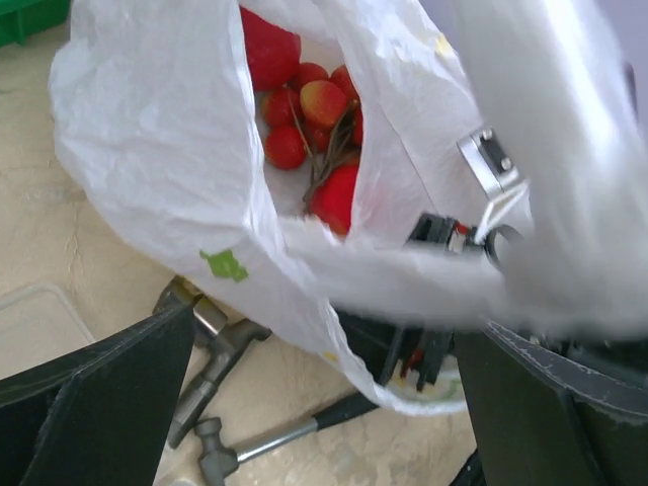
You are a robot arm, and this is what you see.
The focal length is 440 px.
Distance of the spot at pixel x=399, y=333 relative to the spot at pixel x=476, y=347 (centimeters)? No need to be exact. Digits only.
12

Give me the direct distance from the spot at pixel x=486, y=169 to the spot at pixel x=192, y=392. Give it in centimeters. No need to be exact. Digits only.
23

Can you tell how much farther the camera is from the spot at pixel x=192, y=392 than from the spot at pixel x=399, y=333 (centimeters)? No need to be exact. Digits only.
4

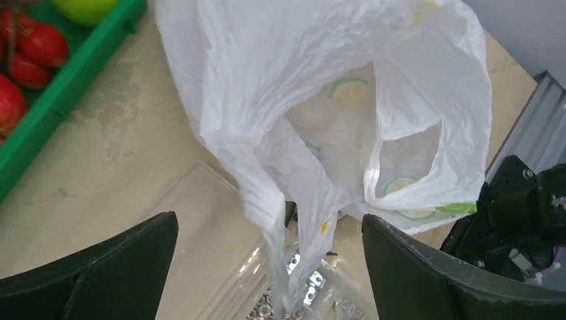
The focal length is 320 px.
Distance of the spot at pixel x=524, y=115 relative to the spot at pixel x=525, y=198 (centimeters)? No need to be exact. Digits only.
21

Give me the direct distance from the spot at pixel x=286, y=87 to the spot at pixel x=98, y=233. Give it in centimeters. No need to be exact. Digits only.
24

Can you tell how much farther the camera is from the spot at pixel x=525, y=198 than from the spot at pixel x=286, y=87 (centimeters)? No need to be exact. Digits only.
15

